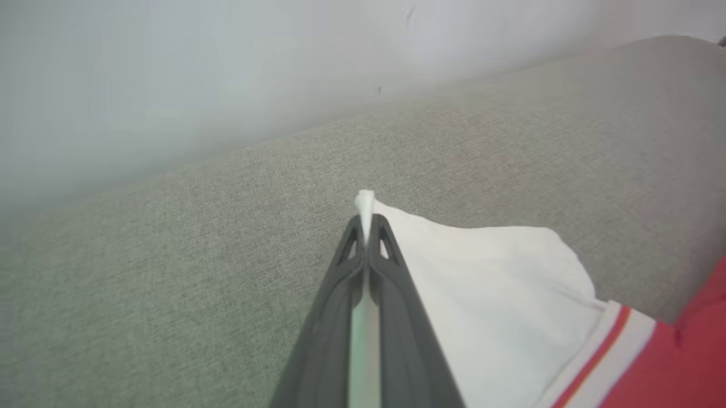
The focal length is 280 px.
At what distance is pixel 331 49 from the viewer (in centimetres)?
30.0

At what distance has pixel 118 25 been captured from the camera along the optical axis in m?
0.205

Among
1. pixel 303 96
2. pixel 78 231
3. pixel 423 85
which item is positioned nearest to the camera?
pixel 78 231

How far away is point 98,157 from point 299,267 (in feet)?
0.943

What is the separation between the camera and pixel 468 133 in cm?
22.9

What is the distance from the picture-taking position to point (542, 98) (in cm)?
26.3

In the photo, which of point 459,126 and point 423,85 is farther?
point 423,85

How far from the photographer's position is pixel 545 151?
222 mm

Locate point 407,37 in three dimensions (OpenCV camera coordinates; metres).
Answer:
(0.053, -0.217, 0.329)

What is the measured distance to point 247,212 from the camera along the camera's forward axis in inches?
6.39

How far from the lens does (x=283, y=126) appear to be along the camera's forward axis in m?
0.347

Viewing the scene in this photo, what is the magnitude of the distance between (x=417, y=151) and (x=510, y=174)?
0.232 feet

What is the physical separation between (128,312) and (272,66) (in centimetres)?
26.0

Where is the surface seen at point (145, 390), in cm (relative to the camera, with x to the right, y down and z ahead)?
(-9.0, 7.2, 10.8)

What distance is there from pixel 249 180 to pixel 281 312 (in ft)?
0.303

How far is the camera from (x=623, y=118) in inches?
10.55

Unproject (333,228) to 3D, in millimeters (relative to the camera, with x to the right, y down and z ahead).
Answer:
(-17, 7, 159)

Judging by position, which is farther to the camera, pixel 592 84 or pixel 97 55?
pixel 592 84

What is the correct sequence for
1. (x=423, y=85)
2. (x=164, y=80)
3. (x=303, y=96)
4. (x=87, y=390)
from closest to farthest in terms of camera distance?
(x=87, y=390) < (x=164, y=80) < (x=303, y=96) < (x=423, y=85)

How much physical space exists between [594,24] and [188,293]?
69.8 centimetres

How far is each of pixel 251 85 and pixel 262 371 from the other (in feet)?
0.927

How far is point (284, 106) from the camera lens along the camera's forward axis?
32.7cm

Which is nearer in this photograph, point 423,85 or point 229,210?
point 229,210
